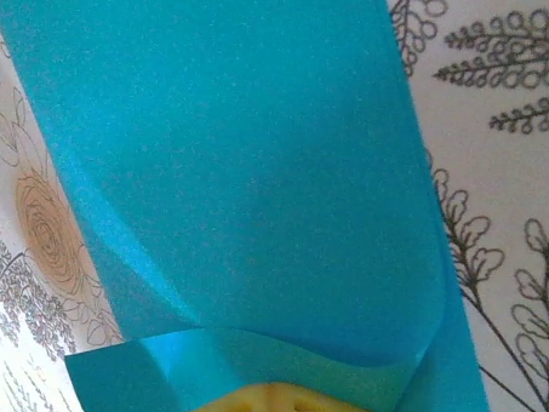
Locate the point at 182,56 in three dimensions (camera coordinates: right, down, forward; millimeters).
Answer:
(-15, -25, 79)

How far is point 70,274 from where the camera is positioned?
0.14m

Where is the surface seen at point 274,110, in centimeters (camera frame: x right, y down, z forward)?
(0.0, -1.4, 7.0)

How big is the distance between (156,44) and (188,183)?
25 mm

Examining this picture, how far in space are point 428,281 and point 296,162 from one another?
25mm

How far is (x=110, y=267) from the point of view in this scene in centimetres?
11.9

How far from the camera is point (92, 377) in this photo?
115mm

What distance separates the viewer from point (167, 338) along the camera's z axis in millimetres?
108

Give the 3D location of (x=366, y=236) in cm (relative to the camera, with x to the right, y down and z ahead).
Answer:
(1.3, 0.4, 6.6)

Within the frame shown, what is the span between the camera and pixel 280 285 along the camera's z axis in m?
0.08

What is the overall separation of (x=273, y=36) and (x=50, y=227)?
0.343 feet

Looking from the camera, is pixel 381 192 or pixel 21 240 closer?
pixel 381 192

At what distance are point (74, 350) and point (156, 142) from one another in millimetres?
107

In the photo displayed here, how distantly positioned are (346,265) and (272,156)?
0.78 inches

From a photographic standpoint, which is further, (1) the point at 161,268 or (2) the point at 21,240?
(2) the point at 21,240

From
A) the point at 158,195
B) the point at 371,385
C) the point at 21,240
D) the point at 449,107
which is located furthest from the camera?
the point at 21,240

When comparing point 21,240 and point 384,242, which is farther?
point 21,240

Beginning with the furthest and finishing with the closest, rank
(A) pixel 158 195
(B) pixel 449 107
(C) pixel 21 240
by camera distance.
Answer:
(C) pixel 21 240 → (A) pixel 158 195 → (B) pixel 449 107

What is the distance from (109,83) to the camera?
95mm

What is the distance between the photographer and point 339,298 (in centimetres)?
7.3

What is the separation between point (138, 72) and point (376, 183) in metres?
0.05

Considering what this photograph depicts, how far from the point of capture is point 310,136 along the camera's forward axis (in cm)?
6.7

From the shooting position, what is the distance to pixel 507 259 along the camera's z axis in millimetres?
54
